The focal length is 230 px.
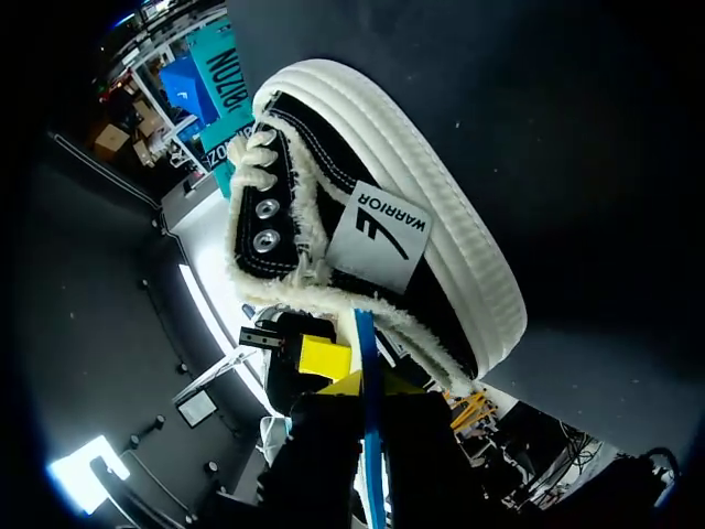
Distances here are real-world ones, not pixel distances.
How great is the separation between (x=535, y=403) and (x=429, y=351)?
125 millimetres

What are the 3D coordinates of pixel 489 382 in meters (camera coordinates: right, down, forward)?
(0.121, 0.101, 0.190)

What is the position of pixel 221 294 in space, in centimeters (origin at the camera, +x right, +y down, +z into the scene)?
(-230.3, 22.3, 316.1)

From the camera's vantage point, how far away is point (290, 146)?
0.101 metres

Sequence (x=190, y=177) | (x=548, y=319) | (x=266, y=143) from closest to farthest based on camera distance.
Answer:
1. (x=548, y=319)
2. (x=266, y=143)
3. (x=190, y=177)

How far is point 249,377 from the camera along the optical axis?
278.0 centimetres

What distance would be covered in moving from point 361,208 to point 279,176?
51 millimetres

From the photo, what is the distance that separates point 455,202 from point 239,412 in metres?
3.878

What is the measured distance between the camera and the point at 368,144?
91 millimetres

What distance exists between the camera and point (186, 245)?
9.572ft

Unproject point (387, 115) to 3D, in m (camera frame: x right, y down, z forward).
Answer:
(0.010, -0.081, 0.092)

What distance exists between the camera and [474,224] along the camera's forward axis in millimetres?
94

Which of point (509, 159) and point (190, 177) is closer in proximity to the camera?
point (509, 159)

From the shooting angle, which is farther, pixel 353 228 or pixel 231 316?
pixel 231 316

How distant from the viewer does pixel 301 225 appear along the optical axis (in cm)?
9.7

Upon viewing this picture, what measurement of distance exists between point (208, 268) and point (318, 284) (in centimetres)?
391.2

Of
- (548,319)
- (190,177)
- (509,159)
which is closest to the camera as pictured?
(509,159)

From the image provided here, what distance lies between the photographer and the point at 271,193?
0.102 m

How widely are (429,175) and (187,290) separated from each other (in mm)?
3807

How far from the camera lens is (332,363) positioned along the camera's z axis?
0.447 ft

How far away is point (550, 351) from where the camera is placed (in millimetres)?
92

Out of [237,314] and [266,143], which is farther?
[237,314]

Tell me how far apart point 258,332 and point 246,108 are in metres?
0.507
